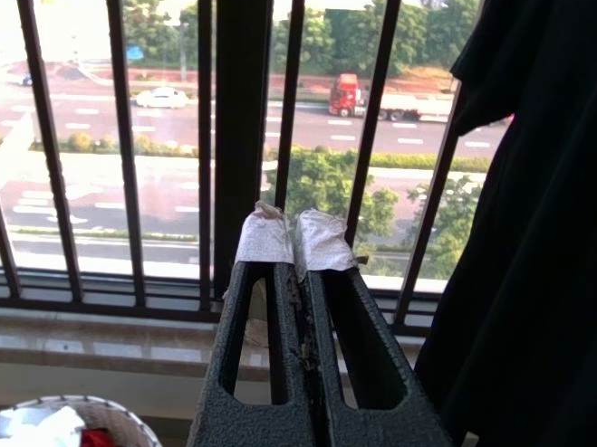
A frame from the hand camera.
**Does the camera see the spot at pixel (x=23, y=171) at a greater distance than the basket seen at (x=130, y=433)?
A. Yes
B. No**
A. Yes

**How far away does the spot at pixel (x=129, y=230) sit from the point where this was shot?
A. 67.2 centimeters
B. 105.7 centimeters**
B. 105.7 centimeters

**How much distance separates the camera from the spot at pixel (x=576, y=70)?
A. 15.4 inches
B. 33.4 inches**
A. 15.4 inches

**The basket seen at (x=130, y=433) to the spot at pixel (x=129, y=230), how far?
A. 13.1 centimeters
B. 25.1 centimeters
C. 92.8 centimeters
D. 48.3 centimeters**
D. 48.3 centimeters

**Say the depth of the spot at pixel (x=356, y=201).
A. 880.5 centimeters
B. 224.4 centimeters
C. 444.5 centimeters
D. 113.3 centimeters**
D. 113.3 centimeters

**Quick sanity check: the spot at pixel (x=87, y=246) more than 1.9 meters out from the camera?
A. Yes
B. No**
B. No

